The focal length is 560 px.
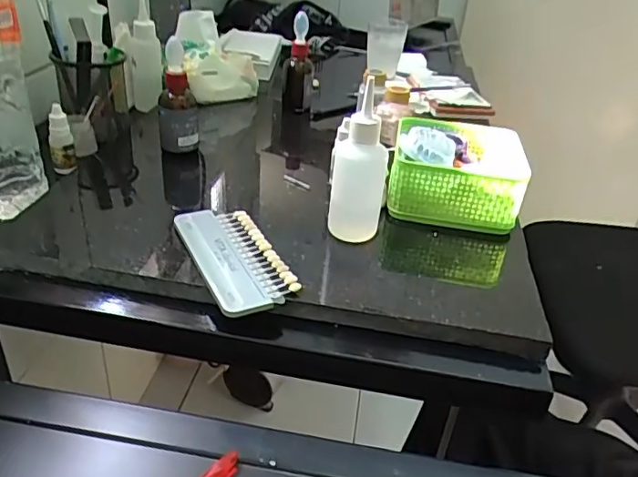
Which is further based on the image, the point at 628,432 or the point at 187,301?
the point at 628,432

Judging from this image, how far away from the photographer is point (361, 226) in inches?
20.64

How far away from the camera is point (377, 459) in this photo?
410mm

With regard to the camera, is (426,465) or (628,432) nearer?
(426,465)

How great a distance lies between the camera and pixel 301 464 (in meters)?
0.40

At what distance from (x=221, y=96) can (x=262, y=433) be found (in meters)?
0.57

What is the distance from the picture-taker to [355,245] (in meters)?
0.53

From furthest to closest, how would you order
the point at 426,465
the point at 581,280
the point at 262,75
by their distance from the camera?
the point at 581,280, the point at 262,75, the point at 426,465

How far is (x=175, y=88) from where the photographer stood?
63.1cm

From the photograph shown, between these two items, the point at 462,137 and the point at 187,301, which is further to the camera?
the point at 462,137

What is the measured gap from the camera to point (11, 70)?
51.9cm

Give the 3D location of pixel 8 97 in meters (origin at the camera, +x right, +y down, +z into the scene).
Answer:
(-0.296, -0.134, 0.531)

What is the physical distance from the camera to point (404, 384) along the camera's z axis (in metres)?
0.43

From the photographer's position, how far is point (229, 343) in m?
0.44

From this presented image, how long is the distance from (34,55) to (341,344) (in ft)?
1.89

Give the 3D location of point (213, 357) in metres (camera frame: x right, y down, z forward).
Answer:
(-0.085, 0.096, 0.448)

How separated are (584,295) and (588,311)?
0.115ft

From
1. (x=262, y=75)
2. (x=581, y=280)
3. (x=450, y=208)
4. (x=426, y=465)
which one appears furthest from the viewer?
(x=581, y=280)

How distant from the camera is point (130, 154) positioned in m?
0.79

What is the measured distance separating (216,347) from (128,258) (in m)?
0.12

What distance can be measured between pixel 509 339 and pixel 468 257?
0.16 metres

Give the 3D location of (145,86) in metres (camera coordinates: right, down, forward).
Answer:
(-0.252, -0.222, 0.809)

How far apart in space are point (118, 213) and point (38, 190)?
22.5 centimetres
